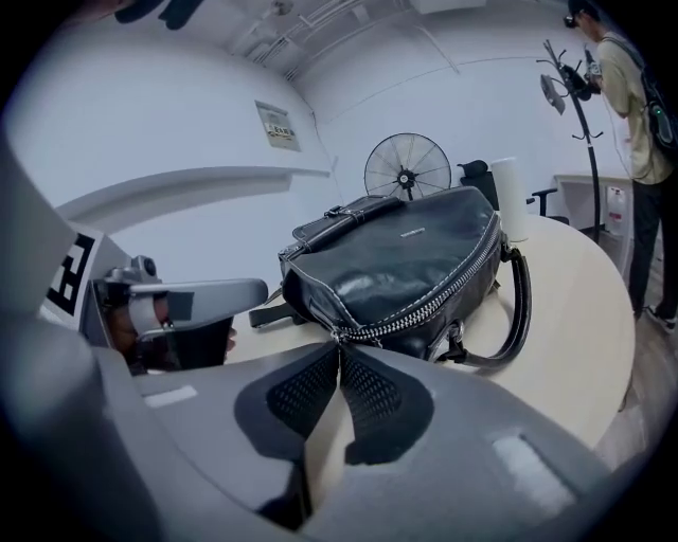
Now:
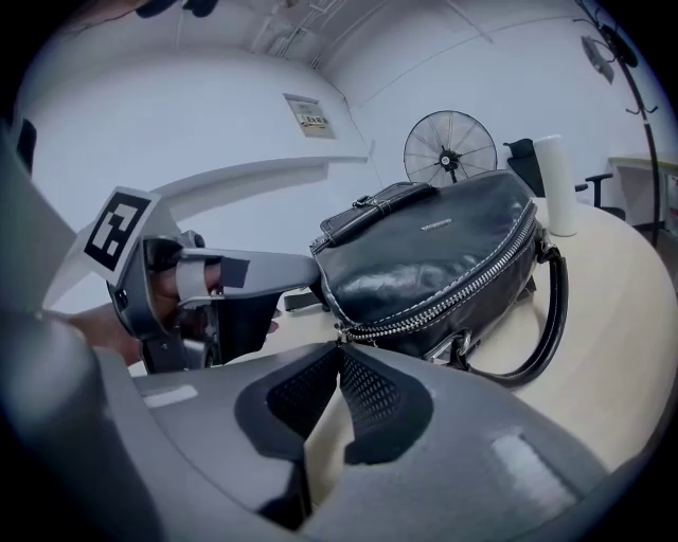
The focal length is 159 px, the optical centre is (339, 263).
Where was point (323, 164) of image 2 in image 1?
[286, 175]
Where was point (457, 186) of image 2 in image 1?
[425, 200]
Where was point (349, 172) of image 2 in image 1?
[311, 185]
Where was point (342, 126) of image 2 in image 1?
[308, 140]
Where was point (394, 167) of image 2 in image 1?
[354, 183]
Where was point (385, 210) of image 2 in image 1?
[359, 219]
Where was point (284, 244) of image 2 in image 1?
[243, 255]
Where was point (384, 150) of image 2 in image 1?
[346, 167]
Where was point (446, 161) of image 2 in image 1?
[404, 179]
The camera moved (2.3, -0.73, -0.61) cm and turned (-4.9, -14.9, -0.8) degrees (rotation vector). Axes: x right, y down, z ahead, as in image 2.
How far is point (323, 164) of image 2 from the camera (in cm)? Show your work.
Match in image 1: (286, 175)
Lens distortion: too large to triangulate
Depth by eye: about 133.6 cm
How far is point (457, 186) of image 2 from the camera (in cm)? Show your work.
Match in image 1: (425, 200)
Lens distortion: too large to triangulate
Depth by eye: about 17.1 cm
